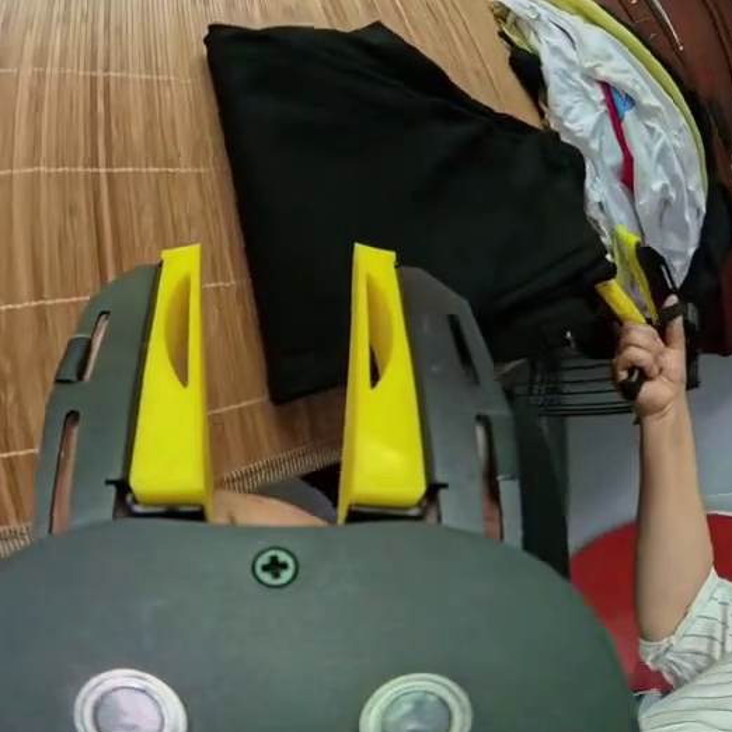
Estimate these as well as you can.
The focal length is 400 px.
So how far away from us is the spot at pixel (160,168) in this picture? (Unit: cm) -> I'd estimate 21 cm.
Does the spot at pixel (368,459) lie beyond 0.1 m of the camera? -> no
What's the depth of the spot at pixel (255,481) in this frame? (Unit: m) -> The depth is 0.25 m.
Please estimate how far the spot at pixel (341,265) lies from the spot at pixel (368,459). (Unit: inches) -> Somewhere around 8 in.
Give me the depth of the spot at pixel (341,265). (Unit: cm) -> Close to 26 cm.
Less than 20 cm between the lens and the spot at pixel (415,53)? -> no
